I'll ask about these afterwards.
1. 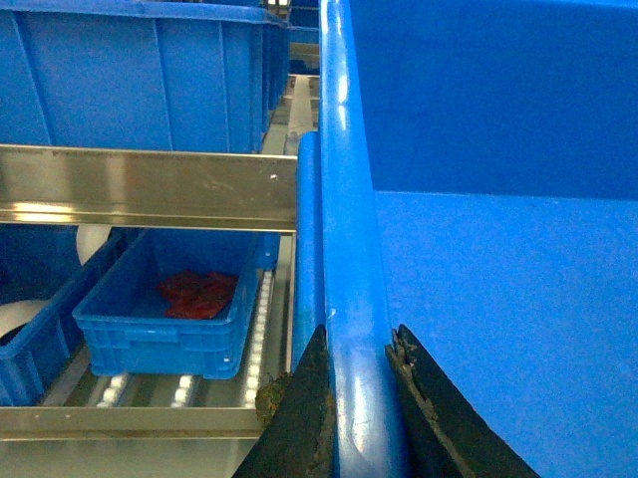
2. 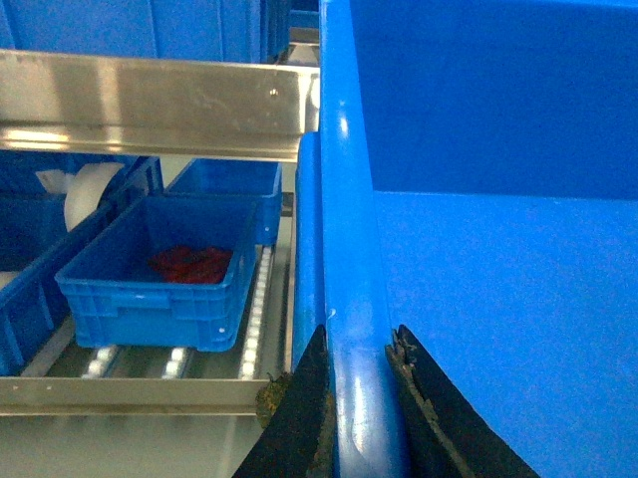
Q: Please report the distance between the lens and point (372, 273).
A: 0.104 metres.
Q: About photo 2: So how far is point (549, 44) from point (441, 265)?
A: I'd say 0.155 metres.
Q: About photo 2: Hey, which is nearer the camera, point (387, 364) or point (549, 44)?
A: It's point (387, 364).
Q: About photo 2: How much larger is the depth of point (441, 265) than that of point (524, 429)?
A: Something like 0.064 metres.
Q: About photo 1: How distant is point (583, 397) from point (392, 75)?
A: Approximately 0.230 metres.
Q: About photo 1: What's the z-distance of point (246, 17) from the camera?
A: Point (246, 17) sits about 0.407 metres away.
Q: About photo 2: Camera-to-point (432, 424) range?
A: It's 0.068 metres away.
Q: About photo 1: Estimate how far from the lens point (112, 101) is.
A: The camera is 0.428 metres from point (112, 101).
